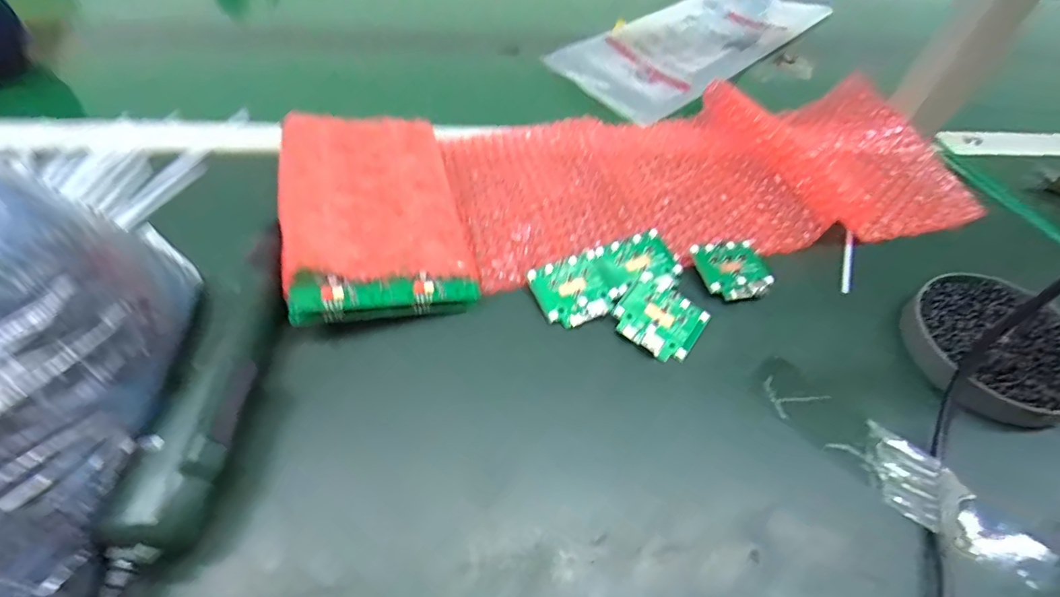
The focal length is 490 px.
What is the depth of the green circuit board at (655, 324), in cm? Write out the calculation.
Opposite edges: (626, 292), (697, 340)
True size ≈ 6.2 cm
Apparent size = √((697 - 626)² + (340 - 292)²) = 86 px
Depth = focal length · true size / apparent size = 490 · 6.2 / 86 = 35.3 cm
